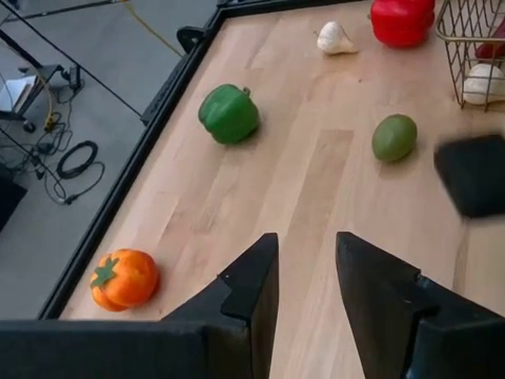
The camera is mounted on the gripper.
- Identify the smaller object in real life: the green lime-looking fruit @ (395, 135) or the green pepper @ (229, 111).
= green lime-looking fruit
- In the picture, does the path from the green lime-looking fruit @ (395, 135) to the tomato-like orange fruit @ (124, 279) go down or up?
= down
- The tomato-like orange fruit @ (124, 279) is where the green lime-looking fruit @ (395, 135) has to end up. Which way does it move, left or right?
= left
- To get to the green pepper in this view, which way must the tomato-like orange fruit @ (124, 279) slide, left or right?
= right
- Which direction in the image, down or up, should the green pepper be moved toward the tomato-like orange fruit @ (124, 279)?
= down
